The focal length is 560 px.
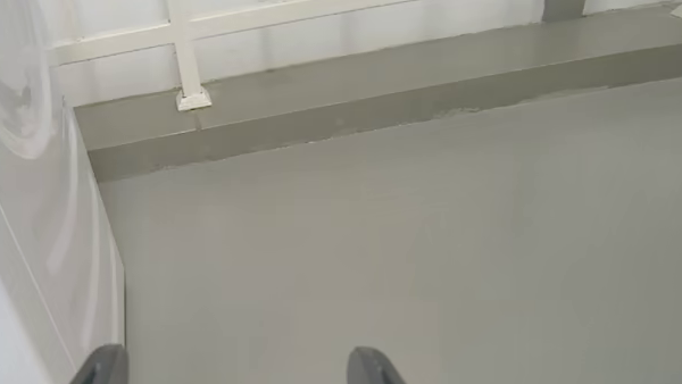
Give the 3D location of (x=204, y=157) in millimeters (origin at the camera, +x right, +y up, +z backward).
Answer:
(-253, 64, -1043)

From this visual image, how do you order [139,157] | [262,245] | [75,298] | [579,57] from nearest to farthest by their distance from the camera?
[75,298] → [262,245] → [139,157] → [579,57]

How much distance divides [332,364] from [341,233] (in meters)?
0.252

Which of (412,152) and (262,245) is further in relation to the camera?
(412,152)

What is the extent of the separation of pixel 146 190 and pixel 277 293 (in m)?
0.374

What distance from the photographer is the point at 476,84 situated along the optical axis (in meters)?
1.184

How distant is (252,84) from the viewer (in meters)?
1.178

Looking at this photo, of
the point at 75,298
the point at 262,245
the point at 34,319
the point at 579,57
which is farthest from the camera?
the point at 579,57

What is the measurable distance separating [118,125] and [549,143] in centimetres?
75.3

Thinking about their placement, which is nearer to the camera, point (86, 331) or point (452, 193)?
point (86, 331)

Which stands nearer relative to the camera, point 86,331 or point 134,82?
point 86,331

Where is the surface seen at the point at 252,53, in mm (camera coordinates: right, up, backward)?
(-188, 287, -1225)

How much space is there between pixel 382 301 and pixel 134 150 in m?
0.543

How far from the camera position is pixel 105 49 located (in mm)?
993

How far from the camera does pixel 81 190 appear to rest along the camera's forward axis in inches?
22.91

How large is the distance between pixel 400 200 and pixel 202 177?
342 millimetres

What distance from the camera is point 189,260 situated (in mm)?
803

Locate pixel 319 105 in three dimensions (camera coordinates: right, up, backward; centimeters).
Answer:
(-4.4, 15.9, -110.5)

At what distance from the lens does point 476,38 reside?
1321 millimetres

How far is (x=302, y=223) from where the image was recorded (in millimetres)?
871

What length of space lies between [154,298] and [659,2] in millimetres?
1240

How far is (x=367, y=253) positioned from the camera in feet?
2.650

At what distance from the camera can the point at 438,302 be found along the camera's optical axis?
2.360ft
